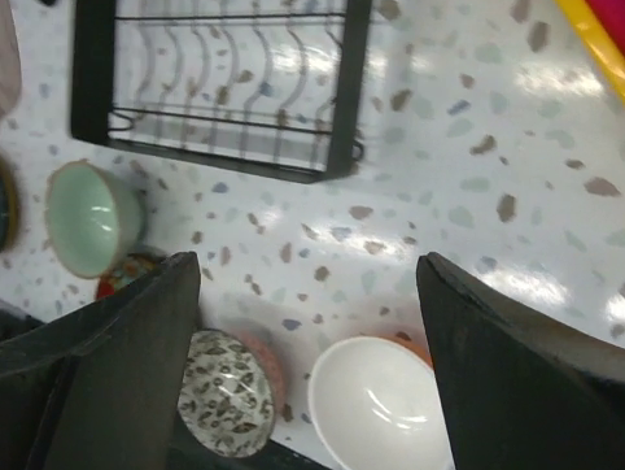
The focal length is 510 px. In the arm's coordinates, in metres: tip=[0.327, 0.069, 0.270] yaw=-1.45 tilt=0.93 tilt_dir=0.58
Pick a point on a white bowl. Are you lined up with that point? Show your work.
White bowl: at (374, 395)
Where the gripper would land if lowered vertically: (494, 200)
Gap right in the image ~ -0.095 m
Gap up in the image ~ -0.171 m
Image right, in the arm's axes = (cos(yaw), sin(yaw)) = (cos(-1.45), sin(-1.45)) = (0.121, -0.993)
Image up, in the arm's axes = (-sin(yaw), cos(yaw)) = (0.993, 0.121)
Move = gap right * image right + gap up * image up = -0.095 * (0.121, -0.993) + (-0.171) * (0.993, 0.121) = (-0.181, 0.074) m
Target = tip + move = (0.327, 0.069) + (-0.181, 0.074) = (0.146, 0.143) m
Distance to move = sqrt((-0.181)**2 + 0.074**2) = 0.196 m
Lined up (within 0.02 m)? 0.196 >= 0.02, so no
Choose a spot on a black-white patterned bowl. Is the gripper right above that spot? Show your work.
Black-white patterned bowl: at (227, 405)
Where the gripper would land if lowered vertically: (494, 200)
Gap right in the image ~ -0.240 m
Gap up in the image ~ -0.207 m
Image right, in the arm's axes = (cos(yaw), sin(yaw)) = (cos(-1.45), sin(-1.45)) = (0.121, -0.993)
Image up, in the arm's axes = (-sin(yaw), cos(yaw)) = (0.993, 0.121)
Move = gap right * image right + gap up * image up = -0.240 * (0.121, -0.993) + (-0.207) * (0.993, 0.121) = (-0.235, 0.213) m
Target = tip + move = (0.327, 0.069) + (-0.235, 0.213) = (0.092, 0.282) m
Distance to move = sqrt((-0.235)**2 + 0.213**2) = 0.317 m
Lined up (within 0.02 m)? 0.317 >= 0.02, so no
